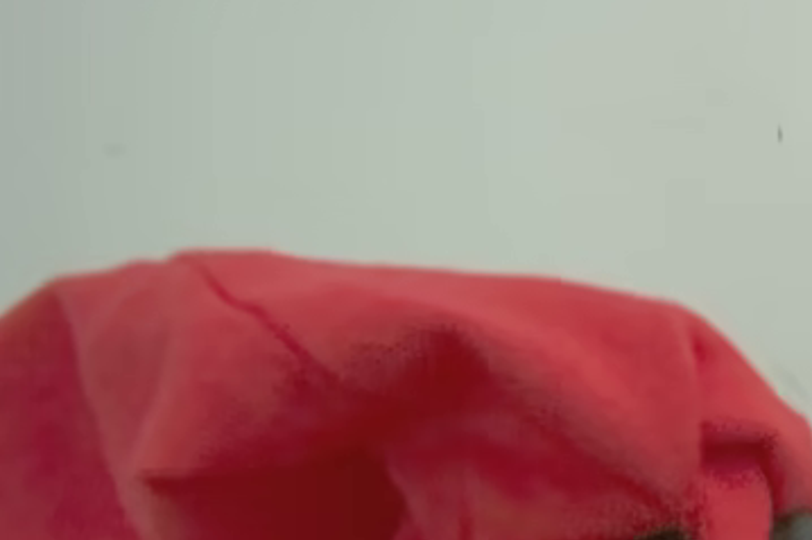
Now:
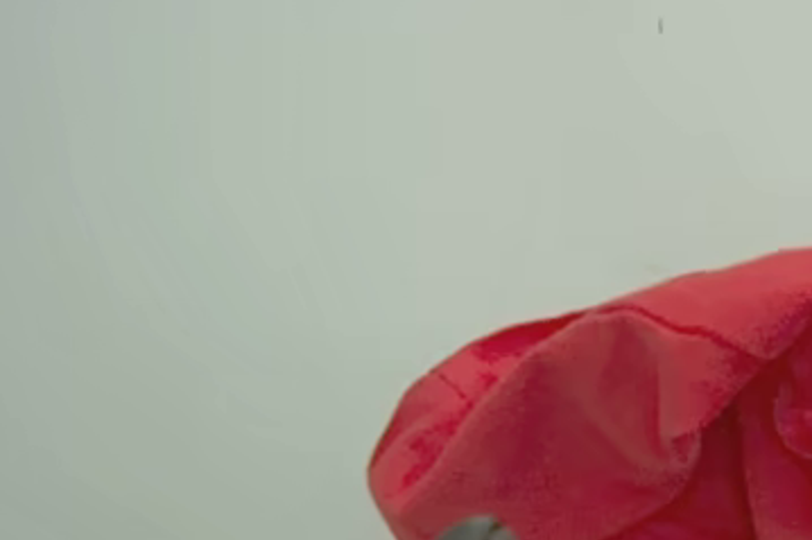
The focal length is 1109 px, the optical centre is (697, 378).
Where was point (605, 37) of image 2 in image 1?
[729, 141]
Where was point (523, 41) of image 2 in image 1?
[650, 155]
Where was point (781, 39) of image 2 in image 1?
out of view
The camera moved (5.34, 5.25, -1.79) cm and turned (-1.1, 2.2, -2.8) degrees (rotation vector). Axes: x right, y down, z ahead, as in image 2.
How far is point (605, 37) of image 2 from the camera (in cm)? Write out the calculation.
Match in image 1: (729, 141)
Lens distortion: small
With the camera's turn undone = (729, 141) rotated by (1.1, -2.2, 2.8) degrees = (699, 120)
Disparity in x = 699 - 605 = 94 px
Pixels from centre = 699 - 697 = 2 px
Depth = (focal length × move right - pixels from centre × move ahead) / disparity = (1109 × 5.34 - 2 × (-1.79)) / 94 = (5922.06 - (-3.58)) / 94 = 5925.64 / 94 = 63.0 cm
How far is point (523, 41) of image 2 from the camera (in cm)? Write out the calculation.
Match in image 1: (650, 155)
Lens distortion: small
With the camera's turn undone = (650, 155) rotated by (1.1, -2.2, 2.8) degrees = (619, 129)
Disparity in x = 619 - 523 = 96 px
Pixels from centre = 619 - 697 = -78 px
Depth = (focal length × move right - pixels from centre × move ahead) / disparity = (1109 × 5.34 - (-78) × (-1.79)) / 96 = (5922.06 - 139.62) / 96 = 5782.44 / 96 = 60.2 cm
